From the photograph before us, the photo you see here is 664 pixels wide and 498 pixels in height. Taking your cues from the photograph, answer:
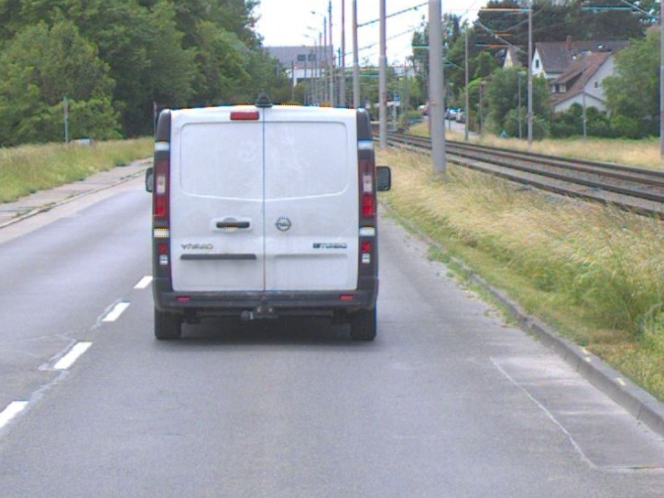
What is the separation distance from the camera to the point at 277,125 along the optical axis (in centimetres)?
2461

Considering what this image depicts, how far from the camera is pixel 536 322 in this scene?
28731 millimetres

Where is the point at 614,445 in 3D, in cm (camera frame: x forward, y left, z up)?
(1718, -154, -107)

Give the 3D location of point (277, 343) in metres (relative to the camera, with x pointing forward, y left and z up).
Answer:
(25.56, 0.44, -0.76)

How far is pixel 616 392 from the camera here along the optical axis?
20.7 m

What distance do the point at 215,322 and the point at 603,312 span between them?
3585 mm

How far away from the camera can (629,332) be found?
2412 centimetres

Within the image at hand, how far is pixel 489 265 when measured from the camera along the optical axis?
38.8 m

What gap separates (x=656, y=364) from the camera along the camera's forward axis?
2166 centimetres

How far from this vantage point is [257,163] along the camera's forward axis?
24.6 meters

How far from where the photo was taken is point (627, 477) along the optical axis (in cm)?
1550

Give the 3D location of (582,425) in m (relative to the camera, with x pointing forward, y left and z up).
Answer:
(18.53, -1.48, -1.03)

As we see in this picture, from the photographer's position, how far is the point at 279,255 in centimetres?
2458
